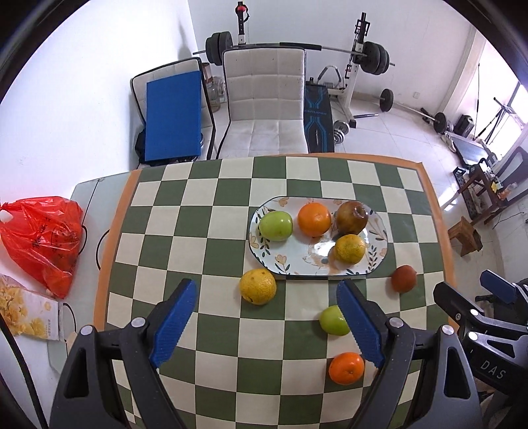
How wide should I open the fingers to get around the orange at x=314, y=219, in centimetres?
6.1 cm, roughly.
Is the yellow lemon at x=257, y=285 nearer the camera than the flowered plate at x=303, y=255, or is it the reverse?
Pretty sure it's the yellow lemon.
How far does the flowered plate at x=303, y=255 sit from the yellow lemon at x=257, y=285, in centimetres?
11.5 cm
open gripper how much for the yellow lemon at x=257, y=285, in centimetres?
Best guess: 5.8 cm.
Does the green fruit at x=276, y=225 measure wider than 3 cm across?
Yes.
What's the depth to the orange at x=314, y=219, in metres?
Roughly 0.352 m from the viewpoint.
